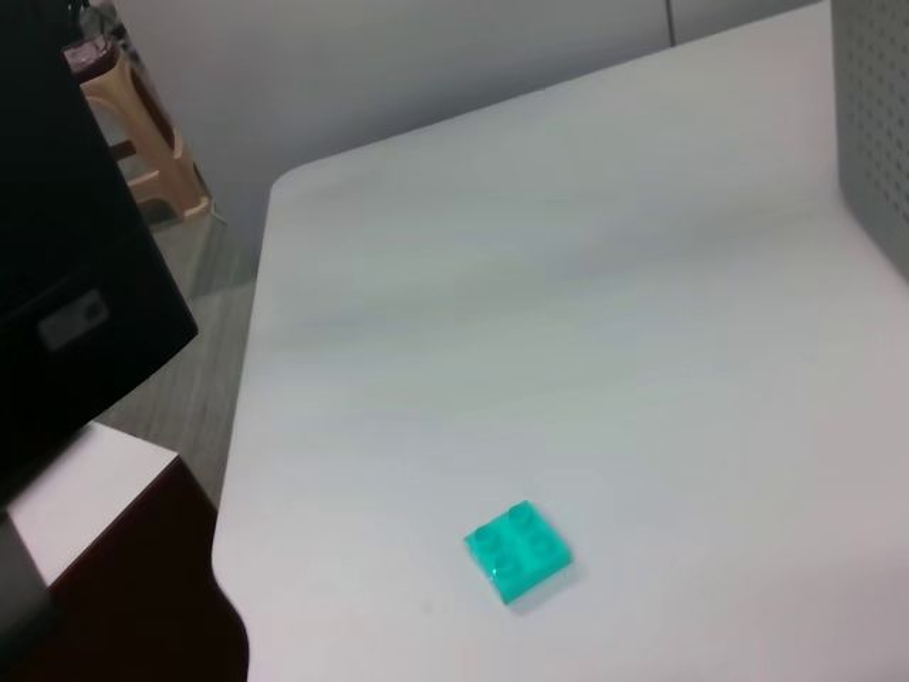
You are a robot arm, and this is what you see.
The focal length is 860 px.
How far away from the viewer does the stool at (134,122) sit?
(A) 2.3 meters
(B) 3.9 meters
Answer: (A) 2.3 meters
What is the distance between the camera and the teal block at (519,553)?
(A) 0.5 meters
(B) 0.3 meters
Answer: (B) 0.3 meters
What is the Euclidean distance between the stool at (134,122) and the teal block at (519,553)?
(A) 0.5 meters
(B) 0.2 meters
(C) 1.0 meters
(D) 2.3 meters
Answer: (D) 2.3 meters
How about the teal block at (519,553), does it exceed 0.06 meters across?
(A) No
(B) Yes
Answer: (A) No
